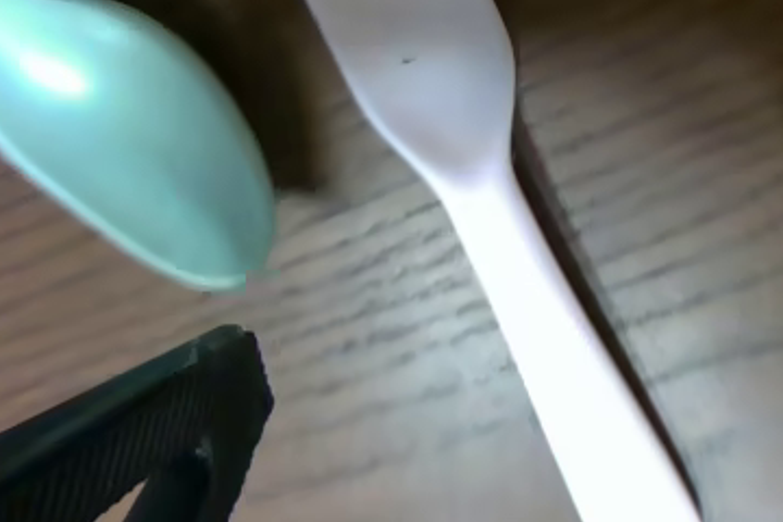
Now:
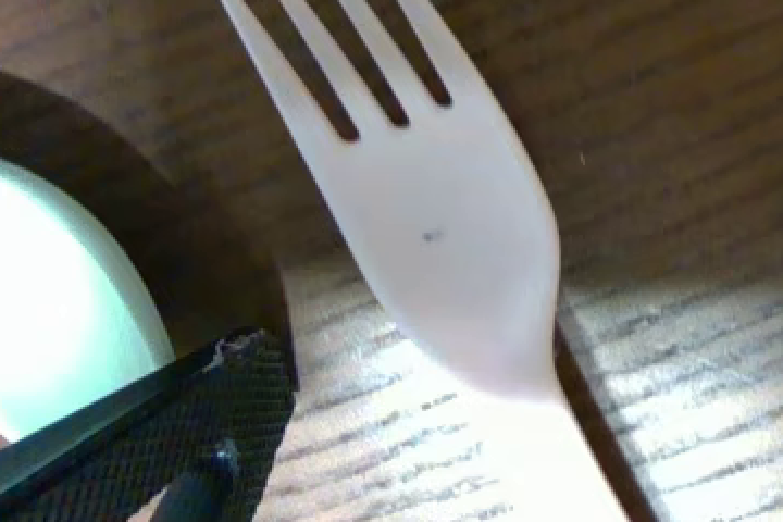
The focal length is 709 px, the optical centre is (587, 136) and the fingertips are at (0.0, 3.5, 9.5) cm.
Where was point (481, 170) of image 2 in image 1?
[449, 2]
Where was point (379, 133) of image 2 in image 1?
out of view
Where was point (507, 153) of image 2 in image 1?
out of view
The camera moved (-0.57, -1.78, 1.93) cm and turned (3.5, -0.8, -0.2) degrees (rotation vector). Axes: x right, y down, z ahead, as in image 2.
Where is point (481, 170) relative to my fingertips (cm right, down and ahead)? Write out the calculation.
Same point in image 1: (449, 2)
Lens distortion: small
With the camera's turn undone = (449, 2) rotated by (-3.5, 0.8, 0.2) degrees = (461, 46)
Disparity in y = 46 − 170 = -124 px
Pixels from centre = 46 − 136 = -90 px
Depth = (focal length × move down − pixels from centre × move ahead) / disparity = (709 × (-1.78) − (-90) × 1.93) / (-124) = (-1262.02 − (-173.7)) / (-124) = -1088.32 / (-124) = 8.8 cm
Right of the camera = (x − centre x) × depth / focal length = (481 − 587) × 8.8 / 709 = -1.3 cm
Down from the camera = (y − centre y) × depth / focal length = (170 − 136) × 8.8 / 709 = 0.4 cm
From the fingertips = (right, down, depth) − fingertips = (-1.3, 0.4, 8.8) − (0.0, 3.5, 9.5) = (-1.3, -3.1, -0.7) cm
Between the fingers? no
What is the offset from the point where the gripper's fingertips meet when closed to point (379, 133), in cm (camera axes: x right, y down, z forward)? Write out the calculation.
Same point in image 1: out of view, so can't triangulate
Depth ≈ 8.6 cm
Right of the camera = (x − centre x) × depth / focal length = (379 − 587) × 8.6 / 709 = -2.5 cm
Down from the camera = (y − centre y) × depth / focal length = (133 − 136) × 8.6 / 709 = 0.0 cm
From the fingertips = (right, down, depth) − fingertips = (-2.5, 0.0, 8.6) − (0.0, 3.5, 9.5) = (-2.5, -3.5, -0.9) cm
Between the fingers? no
